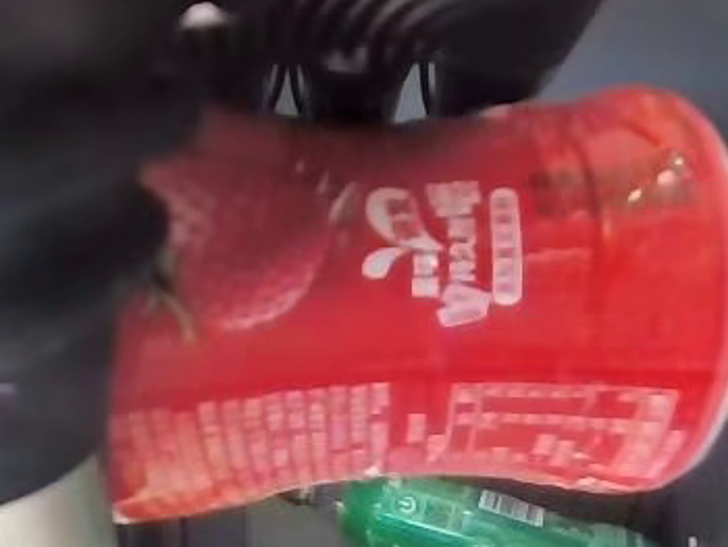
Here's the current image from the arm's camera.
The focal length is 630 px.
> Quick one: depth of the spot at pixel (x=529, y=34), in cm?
8.5
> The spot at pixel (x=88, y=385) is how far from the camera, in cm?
5.8
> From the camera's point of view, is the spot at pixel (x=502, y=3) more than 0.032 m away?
Yes
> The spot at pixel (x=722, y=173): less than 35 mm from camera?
No
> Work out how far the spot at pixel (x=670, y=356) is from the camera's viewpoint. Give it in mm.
81
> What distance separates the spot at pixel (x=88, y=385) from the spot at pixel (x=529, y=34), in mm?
65
